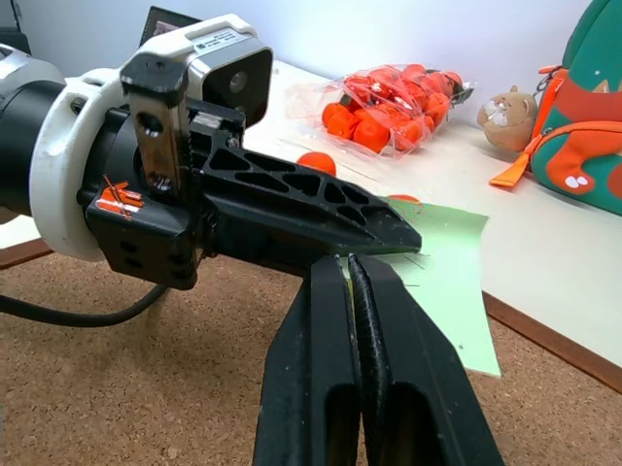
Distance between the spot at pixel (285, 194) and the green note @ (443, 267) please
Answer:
0.061 m
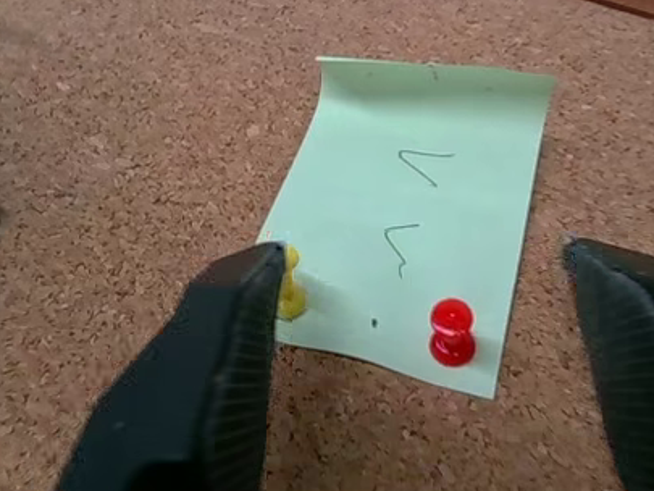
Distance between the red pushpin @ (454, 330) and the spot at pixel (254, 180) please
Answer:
0.059 m
